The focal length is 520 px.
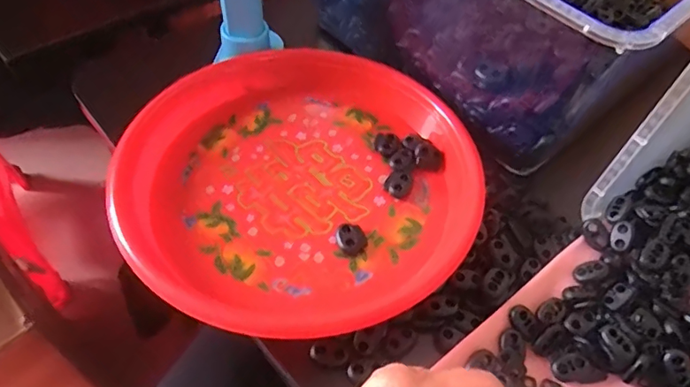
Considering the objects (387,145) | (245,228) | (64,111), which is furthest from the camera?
(64,111)

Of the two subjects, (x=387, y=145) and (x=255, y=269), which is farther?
(x=387, y=145)

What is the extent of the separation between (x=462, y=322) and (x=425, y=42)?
19.7 cm

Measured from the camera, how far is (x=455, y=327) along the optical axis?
0.310 m

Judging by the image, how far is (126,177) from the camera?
33.4cm

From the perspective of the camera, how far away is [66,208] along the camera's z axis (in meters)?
1.210

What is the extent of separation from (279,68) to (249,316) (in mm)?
208

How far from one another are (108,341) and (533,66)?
0.945m

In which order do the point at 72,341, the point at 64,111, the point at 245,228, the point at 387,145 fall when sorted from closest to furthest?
the point at 245,228
the point at 387,145
the point at 64,111
the point at 72,341

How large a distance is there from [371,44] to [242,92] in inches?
4.48

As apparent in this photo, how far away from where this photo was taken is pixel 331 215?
34.6 centimetres

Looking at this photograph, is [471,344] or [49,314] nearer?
[471,344]

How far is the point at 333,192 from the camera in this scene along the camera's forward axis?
358 millimetres

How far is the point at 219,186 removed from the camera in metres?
0.360

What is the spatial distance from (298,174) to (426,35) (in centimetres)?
13.4

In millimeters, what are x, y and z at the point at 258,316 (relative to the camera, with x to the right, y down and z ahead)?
(-49, 69, 293)

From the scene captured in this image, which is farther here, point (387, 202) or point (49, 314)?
point (49, 314)

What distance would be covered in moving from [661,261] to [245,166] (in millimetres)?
273

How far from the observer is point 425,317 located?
0.308m

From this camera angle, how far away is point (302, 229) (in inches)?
13.34

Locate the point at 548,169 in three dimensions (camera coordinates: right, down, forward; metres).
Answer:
(0.151, -0.018, 0.386)

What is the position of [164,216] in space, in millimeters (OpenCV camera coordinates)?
(-118, 15, 342)

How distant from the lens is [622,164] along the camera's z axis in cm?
32.3
